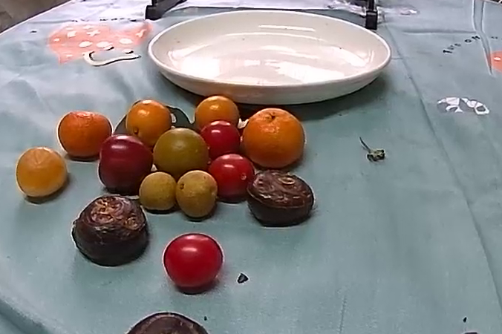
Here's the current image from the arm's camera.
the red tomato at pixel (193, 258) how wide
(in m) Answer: 0.031 metres
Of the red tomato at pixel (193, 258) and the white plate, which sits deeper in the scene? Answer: the white plate
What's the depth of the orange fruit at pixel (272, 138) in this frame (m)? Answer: 0.317 metres
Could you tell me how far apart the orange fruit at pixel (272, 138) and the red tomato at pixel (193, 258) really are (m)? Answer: 0.120 metres
